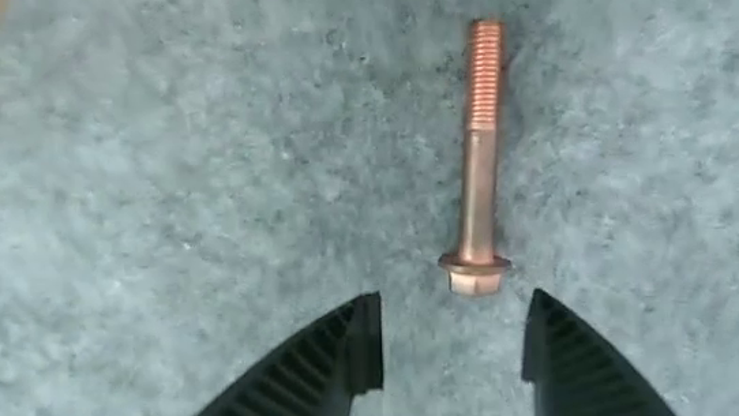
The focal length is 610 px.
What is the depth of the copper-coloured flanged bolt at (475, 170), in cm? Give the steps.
True size ≈ 7.5 cm
Opposite edges: (475, 21), (475, 293)
Apparent size = 293 - 21 = 272 px
Depth = focal length · true size / apparent size = 610 · 7.5 / 272 = 16.8 cm
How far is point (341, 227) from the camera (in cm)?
18.0
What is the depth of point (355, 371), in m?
0.117
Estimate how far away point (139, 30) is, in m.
0.168
